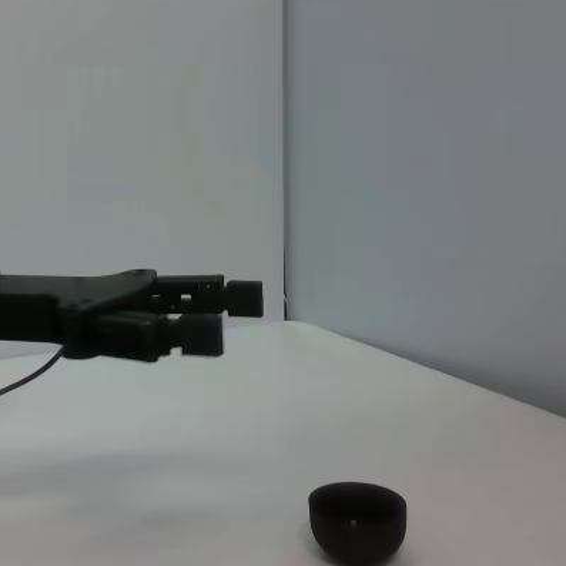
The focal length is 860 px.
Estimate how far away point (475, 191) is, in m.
0.740
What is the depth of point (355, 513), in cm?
45.3
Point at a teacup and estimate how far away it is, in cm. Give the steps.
Position in the image: (358, 518)
Edges: (311, 523), (405, 523)
Size in the image = 405 - 311 = 94 px
Actual size ≈ 4.6 cm
Distance = focal length × actual size / size in the image = 860 × 4.6 / 94 = 42.1 cm
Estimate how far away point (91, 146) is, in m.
0.871
